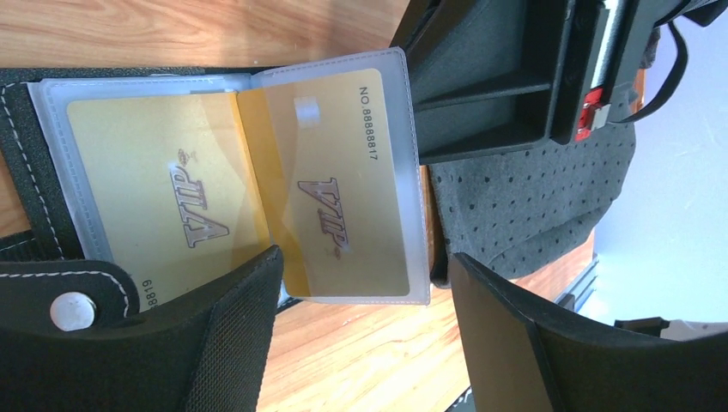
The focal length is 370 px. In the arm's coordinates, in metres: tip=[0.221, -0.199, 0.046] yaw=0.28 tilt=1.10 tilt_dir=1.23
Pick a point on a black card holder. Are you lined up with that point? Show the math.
Black card holder: at (26, 172)
Spot straight below the gripper: (368, 255)
Error right in the picture: about -0.099 m
Error up in the picture: about 0.029 m
Picture right, in the arm's axes = (cos(yaw), sin(yaw)) = (cos(0.28), sin(0.28)) = (0.961, 0.276)
Picture up, in the arm's axes = (-sin(yaw), cos(yaw)) = (-0.276, 0.961)
Move = error right * picture right + error up * picture up = -0.099 * (0.961, 0.276) + 0.029 * (-0.276, 0.961) = (-0.103, 0.001) m
Goal = tip + move = (0.221, -0.199) + (-0.103, 0.001) = (0.118, -0.198) m
Distance to move = sqrt((-0.103)^2 + 0.001^2) = 0.103 m
Lined up (within 0.02 m)? 0.103 >= 0.02, so no
